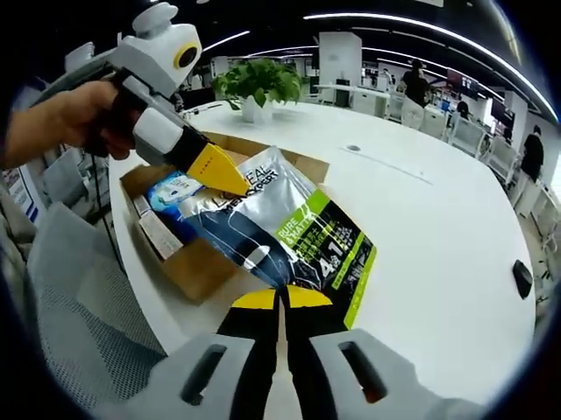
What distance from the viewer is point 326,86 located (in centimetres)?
298.5

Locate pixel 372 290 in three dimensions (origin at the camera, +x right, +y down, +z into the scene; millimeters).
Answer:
(110, 102, 189)

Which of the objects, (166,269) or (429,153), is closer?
(166,269)

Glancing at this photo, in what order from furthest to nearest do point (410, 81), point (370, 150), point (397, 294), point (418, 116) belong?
point (418, 116) > point (410, 81) > point (370, 150) > point (397, 294)

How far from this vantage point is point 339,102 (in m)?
4.162

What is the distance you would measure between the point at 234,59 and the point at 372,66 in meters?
4.629

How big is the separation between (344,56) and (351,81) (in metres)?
0.843

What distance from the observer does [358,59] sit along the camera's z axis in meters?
3.821

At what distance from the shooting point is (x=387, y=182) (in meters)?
0.359

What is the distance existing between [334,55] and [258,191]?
5.939 m

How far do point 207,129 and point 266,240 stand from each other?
0.770m

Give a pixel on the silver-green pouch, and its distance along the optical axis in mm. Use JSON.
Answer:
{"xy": [290, 229], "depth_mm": 136}

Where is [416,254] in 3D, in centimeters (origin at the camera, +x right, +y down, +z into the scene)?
(20.4, 7.2, 21.7)

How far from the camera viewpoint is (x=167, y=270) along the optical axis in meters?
0.131

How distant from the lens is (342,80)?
4.092 meters

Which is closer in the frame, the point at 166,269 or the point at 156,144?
the point at 156,144

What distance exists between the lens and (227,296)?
0.195m

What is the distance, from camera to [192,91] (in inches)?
91.55
